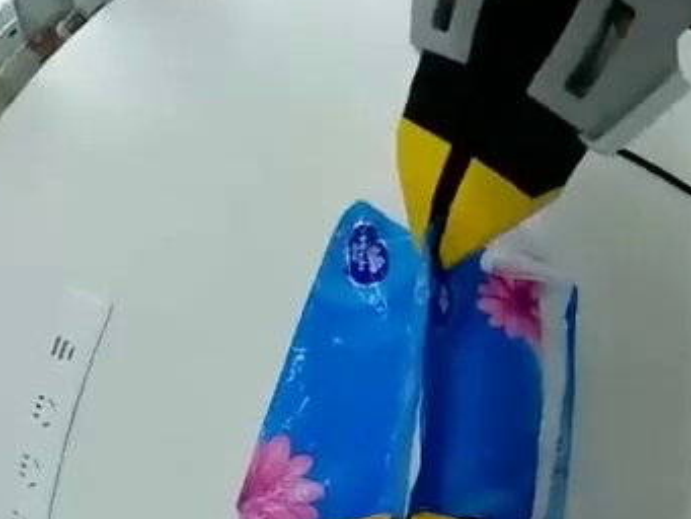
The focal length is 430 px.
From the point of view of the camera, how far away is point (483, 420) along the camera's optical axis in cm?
13.0

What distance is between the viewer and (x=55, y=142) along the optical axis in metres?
0.381

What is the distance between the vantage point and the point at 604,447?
0.135m

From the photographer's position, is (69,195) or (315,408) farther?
(69,195)

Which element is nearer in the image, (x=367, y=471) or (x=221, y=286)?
(x=367, y=471)

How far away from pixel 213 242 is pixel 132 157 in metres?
0.143

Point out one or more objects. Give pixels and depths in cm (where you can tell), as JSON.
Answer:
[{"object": "white round table", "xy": [165, 191], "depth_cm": 27.1}, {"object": "white power strip", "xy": [43, 473]}, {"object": "blue tissue pack", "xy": [418, 392], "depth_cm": 12.7}]

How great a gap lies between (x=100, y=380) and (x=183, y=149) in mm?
169

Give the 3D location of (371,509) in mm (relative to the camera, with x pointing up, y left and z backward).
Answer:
(-74, -6, -112)

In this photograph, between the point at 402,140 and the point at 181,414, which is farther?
the point at 181,414

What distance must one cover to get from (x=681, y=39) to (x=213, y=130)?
41.3 centimetres

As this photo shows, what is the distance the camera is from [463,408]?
0.131 meters

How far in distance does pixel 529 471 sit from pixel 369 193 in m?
0.157

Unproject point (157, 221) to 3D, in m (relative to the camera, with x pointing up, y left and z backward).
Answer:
(0.027, 0.122, -0.258)

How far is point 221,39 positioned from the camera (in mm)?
383

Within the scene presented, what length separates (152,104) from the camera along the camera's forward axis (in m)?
0.346

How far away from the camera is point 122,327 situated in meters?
0.222

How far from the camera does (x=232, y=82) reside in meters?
0.326
